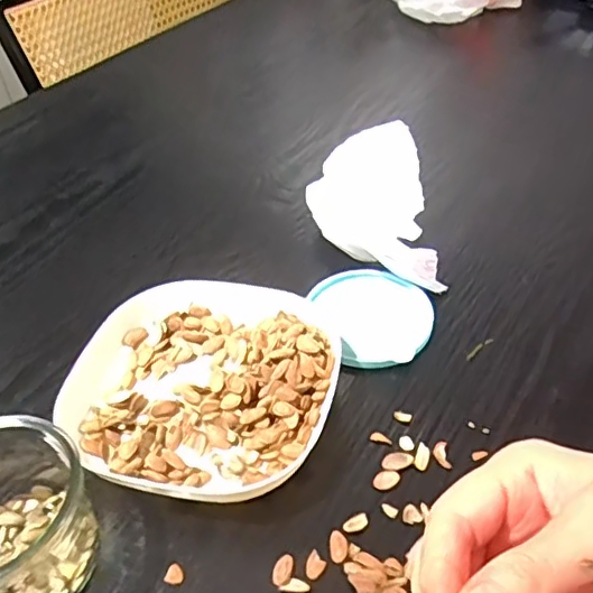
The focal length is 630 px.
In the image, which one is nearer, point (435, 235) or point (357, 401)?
point (357, 401)

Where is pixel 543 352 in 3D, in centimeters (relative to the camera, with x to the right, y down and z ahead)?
(15.0, 3.4, 38.4)

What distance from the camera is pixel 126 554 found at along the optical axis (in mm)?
304

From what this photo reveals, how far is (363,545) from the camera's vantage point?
300mm

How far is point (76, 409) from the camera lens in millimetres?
354

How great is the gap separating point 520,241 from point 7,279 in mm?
375

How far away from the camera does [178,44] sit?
0.83m

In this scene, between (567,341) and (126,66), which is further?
(126,66)

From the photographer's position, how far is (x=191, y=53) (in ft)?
2.68

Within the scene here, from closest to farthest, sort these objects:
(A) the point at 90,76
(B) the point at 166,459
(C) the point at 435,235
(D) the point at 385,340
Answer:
1. (B) the point at 166,459
2. (D) the point at 385,340
3. (C) the point at 435,235
4. (A) the point at 90,76

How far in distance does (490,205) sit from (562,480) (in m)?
0.32

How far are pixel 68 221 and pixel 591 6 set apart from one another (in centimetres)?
67.6

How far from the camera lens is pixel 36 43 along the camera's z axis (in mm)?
828

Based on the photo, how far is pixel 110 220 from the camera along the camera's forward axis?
0.51 metres

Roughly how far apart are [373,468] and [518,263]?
201mm

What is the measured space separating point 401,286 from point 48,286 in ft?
0.82

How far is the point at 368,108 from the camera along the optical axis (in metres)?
0.63

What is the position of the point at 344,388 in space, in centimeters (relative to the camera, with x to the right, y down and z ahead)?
(2.8, 5.3, 36.6)

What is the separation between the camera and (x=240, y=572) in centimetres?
29.3

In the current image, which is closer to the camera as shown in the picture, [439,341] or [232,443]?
[232,443]

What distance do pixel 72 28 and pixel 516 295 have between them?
2.413ft

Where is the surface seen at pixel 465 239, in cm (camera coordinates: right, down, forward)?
(12.4, -4.2, 46.1)

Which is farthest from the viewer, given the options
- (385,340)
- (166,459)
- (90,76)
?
(90,76)
